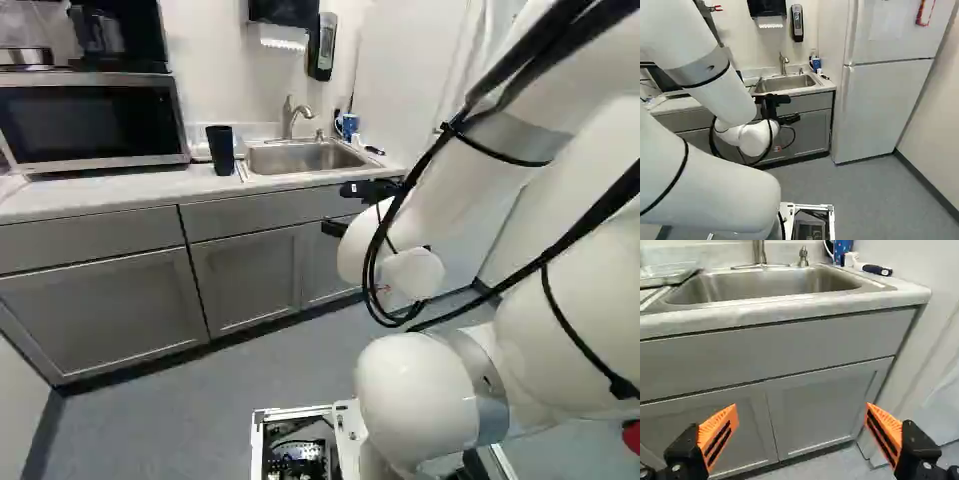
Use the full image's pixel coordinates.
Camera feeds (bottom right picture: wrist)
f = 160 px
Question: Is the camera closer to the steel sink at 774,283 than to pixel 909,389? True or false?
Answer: False

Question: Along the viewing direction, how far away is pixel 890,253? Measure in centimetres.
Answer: Approximately 56.7 centimeters

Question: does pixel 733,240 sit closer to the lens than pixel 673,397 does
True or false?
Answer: False

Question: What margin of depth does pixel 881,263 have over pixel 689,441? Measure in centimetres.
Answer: Approximately 50.4 centimeters

